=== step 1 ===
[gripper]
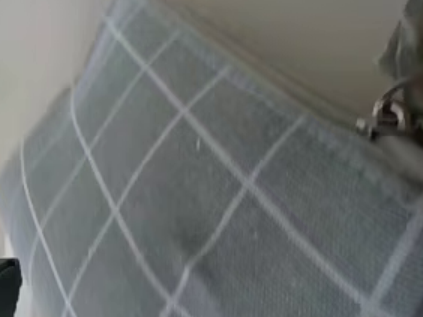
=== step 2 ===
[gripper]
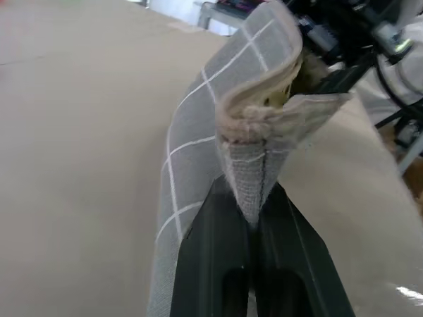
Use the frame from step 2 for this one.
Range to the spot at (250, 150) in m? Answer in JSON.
{"value_m": 0.061}
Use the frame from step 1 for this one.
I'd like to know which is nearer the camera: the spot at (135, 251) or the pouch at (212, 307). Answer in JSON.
{"value": "pouch at (212, 307)"}
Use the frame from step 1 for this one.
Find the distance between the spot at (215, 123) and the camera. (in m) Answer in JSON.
{"value_m": 0.148}
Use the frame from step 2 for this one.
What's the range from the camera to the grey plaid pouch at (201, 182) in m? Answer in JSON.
{"value_m": 0.101}
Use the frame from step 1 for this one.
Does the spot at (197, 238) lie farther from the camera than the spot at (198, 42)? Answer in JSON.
{"value": false}
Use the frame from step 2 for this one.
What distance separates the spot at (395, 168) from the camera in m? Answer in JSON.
{"value_m": 0.306}
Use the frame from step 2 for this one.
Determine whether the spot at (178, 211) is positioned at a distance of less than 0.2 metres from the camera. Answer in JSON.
{"value": true}
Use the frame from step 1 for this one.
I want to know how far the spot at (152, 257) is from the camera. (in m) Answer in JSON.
{"value_m": 0.153}
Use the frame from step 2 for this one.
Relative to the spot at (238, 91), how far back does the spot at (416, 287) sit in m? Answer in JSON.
{"value_m": 0.094}
